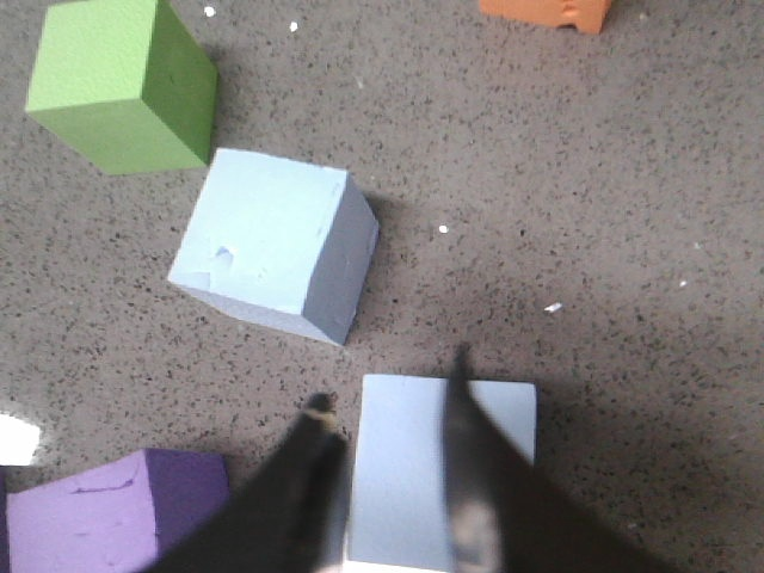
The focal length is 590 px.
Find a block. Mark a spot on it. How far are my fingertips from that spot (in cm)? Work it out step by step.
Where the fingertips would meet: pixel (393, 433), depth: about 11.7 cm
Block: pixel (123, 84), depth: about 26.1 cm
Forward = object depth - fingertip depth = 26.1 - 11.7 = 14.4 cm
Right of the fingertips: about -11.5 cm
Down from the fingertips: about -11.5 cm
Distance = sqrt(forward^2 + right^2 + down^2) = sqrt(14.4^2 + (-11.5)^2 + (-11.5)^2) = 21.7 cm
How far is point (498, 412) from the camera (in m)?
0.173
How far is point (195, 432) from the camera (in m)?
0.271
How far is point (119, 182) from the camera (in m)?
0.324
